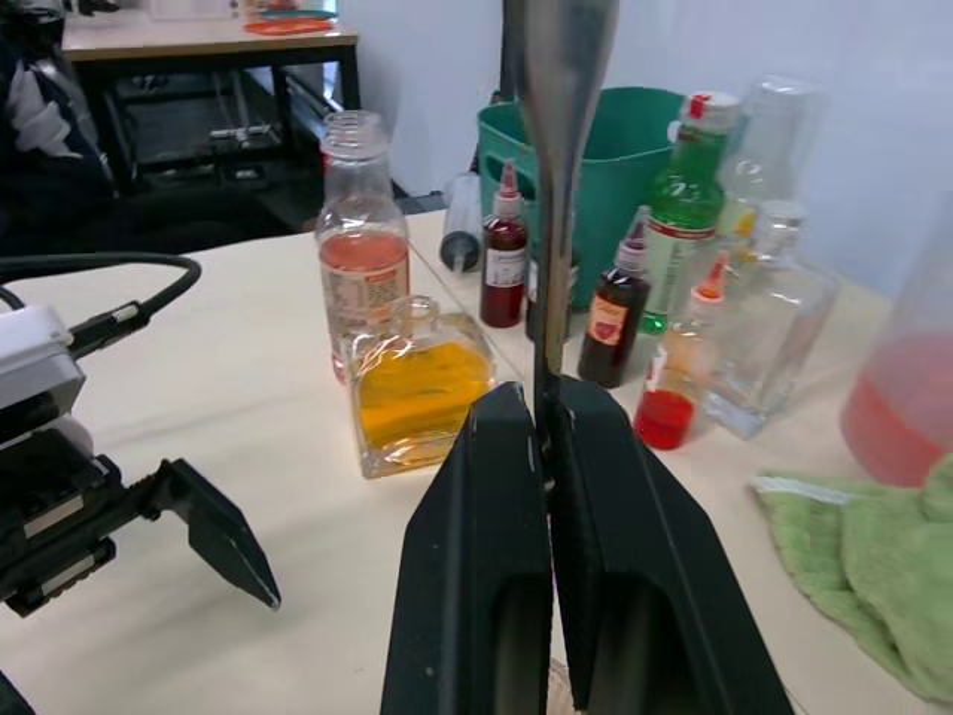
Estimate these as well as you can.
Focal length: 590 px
**Question:** If you listed the objects in the order a Hebrew reader scans a line, which comes last, the white cap at pixel (706,110) or the juice bottle at pixel (362,227)?
**Answer:** the juice bottle

**Question:** Starting from the centre of the picture, which direction leads toward the white cap at pixel (706,110), left or right?
**Answer:** right

